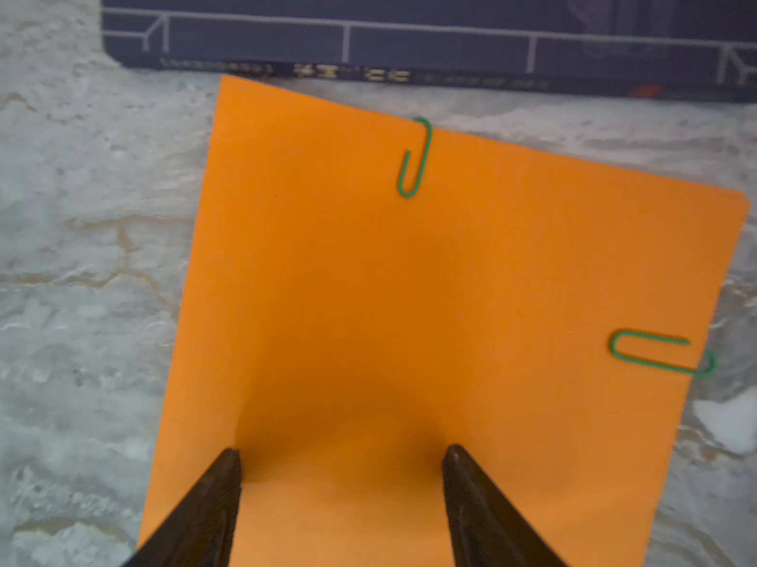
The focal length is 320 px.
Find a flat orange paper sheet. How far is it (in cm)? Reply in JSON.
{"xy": [399, 297], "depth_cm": 9.1}
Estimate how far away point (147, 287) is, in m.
0.097
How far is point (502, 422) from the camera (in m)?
0.092
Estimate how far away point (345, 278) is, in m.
0.091
